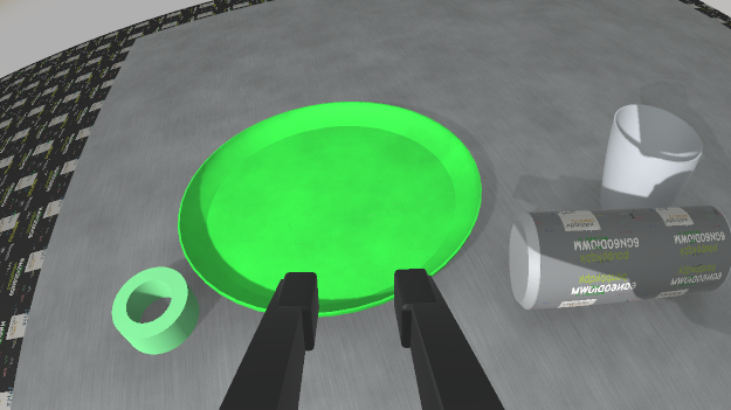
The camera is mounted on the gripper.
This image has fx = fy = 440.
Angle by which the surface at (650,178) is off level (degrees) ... 87
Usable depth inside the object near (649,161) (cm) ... 6.3
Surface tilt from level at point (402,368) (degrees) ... 0
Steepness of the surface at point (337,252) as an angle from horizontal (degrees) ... 0
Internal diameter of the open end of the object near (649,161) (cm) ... 6.2
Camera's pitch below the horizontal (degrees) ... 44
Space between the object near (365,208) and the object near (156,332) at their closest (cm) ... 0.8
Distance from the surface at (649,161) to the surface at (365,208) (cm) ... 18.6
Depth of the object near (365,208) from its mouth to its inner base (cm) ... 1.5
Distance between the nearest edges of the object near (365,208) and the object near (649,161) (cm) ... 8.7
